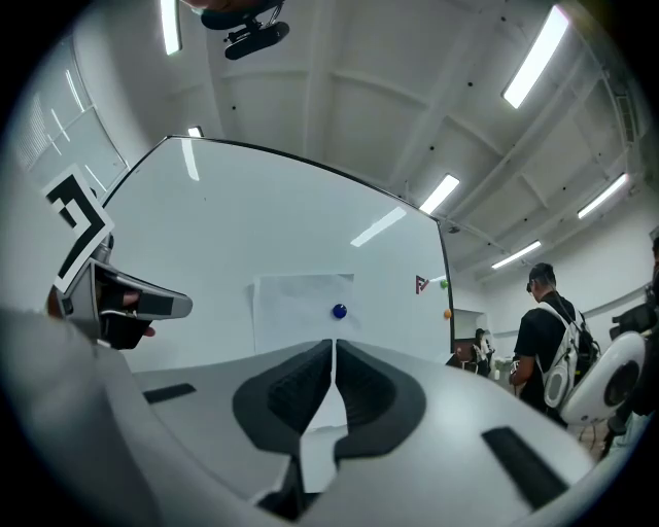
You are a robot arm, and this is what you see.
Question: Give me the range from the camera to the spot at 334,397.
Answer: 0.25m

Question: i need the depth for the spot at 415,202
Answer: 2.81m

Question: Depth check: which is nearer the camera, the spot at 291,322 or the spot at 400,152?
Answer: The spot at 291,322

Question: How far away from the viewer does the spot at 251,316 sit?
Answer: 0.27m

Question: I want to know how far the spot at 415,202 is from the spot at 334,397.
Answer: 3.41m

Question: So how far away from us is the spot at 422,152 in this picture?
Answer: 1.89m

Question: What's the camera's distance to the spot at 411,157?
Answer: 2.02m

